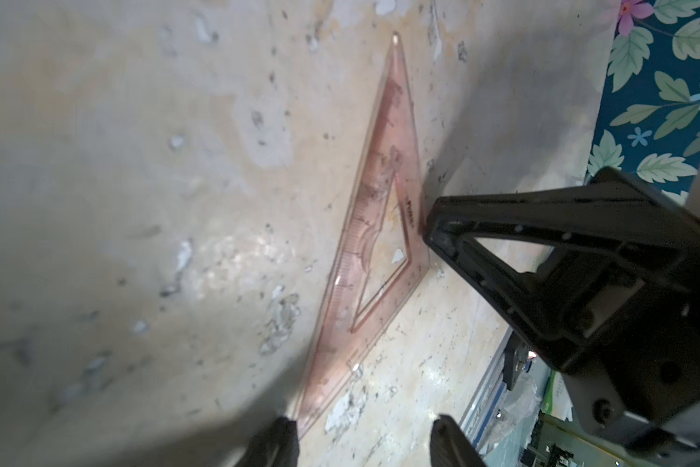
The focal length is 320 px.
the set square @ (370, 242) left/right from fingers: right by 0.001 m
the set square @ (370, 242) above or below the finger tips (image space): above
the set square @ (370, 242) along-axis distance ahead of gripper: 0.026 m
